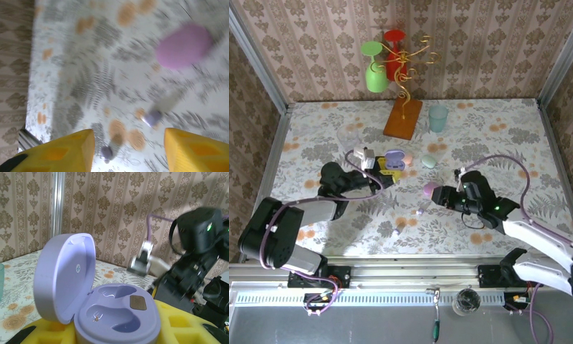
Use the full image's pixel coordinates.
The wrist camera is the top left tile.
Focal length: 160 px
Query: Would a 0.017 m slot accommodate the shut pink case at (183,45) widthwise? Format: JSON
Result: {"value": false}
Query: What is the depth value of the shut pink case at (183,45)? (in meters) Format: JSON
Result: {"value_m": 0.157}
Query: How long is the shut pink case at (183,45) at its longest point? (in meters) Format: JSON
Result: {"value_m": 0.057}
